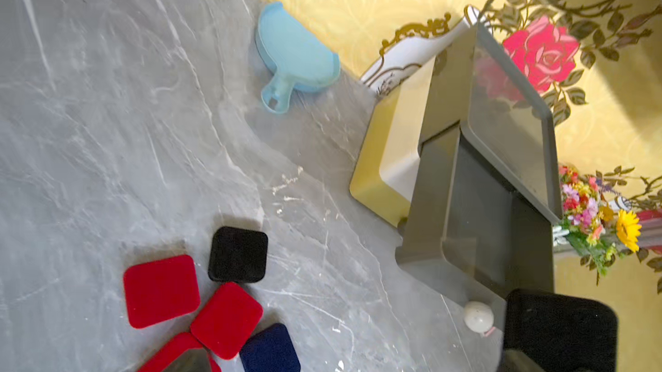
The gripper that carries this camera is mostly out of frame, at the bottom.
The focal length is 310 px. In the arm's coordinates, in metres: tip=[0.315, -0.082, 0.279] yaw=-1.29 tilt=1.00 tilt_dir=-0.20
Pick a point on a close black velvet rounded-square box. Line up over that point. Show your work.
Close black velvet rounded-square box: at (237, 261)
Where the gripper would land: (190, 337)
Offset right in the picture ≈ 0.034 m
Offset up in the picture ≈ 0.071 m
Picture right, in the arm's axes = (cos(yaw), sin(yaw)) = (cos(-1.29), sin(-1.29)) = (0.277, -0.961)
Picture up, in the arm's axes = (-sin(yaw), cos(yaw)) = (0.961, 0.277)
Move = offset right · picture right + offset up · picture up = 0.034 · (0.277, -0.961) + 0.071 · (0.961, 0.277) = (0.078, -0.013) m
Target = tip + move = (0.315, -0.082) + (0.078, -0.013) = (0.393, -0.095) m
Length of the move = √(0.078² + (-0.013)²) = 0.079 m
Lined up already (within 0.02 m)? 0.079 ≥ 0.02, so no
